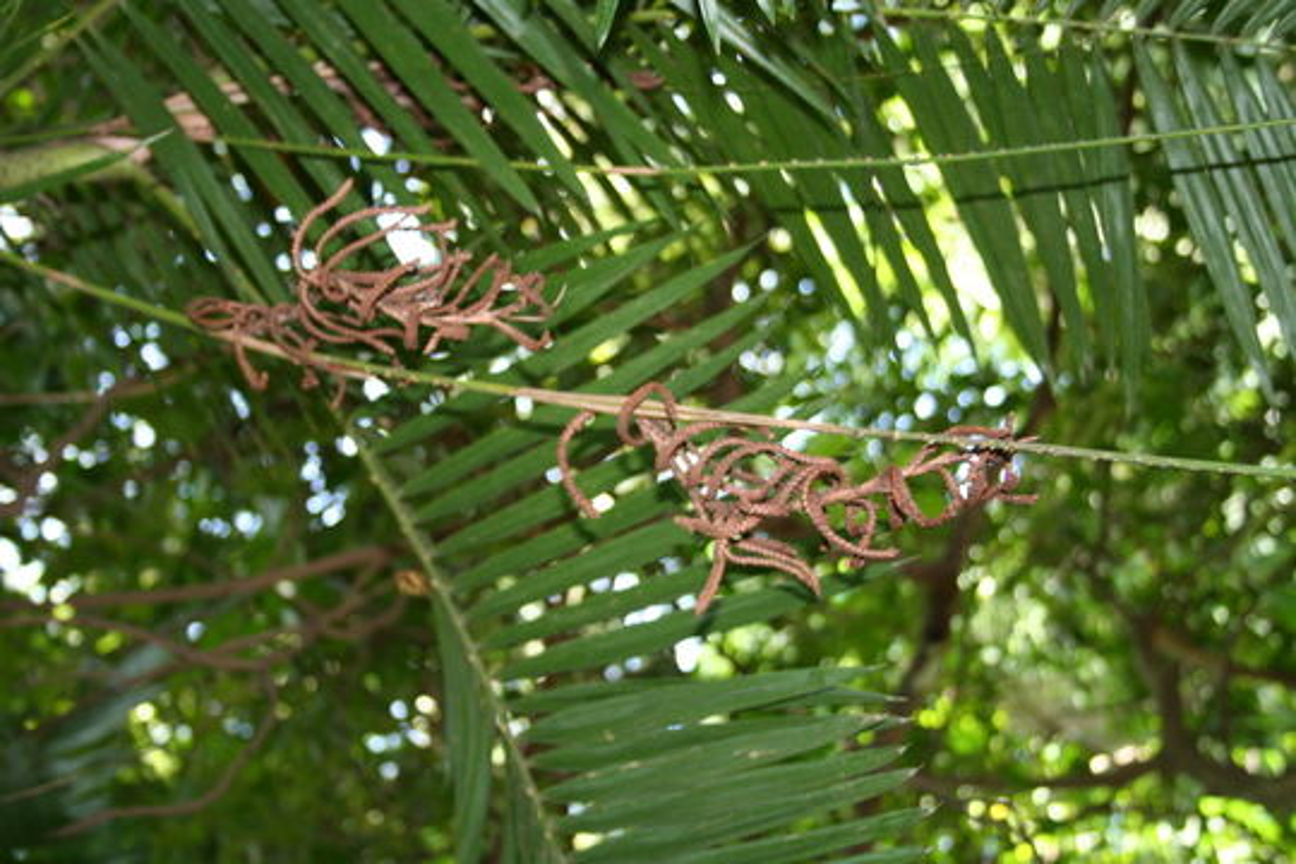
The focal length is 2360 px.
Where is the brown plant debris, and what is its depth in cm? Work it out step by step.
Location: (798, 490)
Opposite edges: (562, 476), (1033, 500)
Span in pixels = √((1033 - 562)² + (500 - 476)²) = 472 px
Physical span ≈ 23.0 cm
Distance from the camera = focal length × physical span / span in pixels = 2360 × 23.0 / 472 = 115.0 cm
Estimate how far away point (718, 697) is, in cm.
146.5
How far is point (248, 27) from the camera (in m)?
1.39
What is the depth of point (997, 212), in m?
1.51
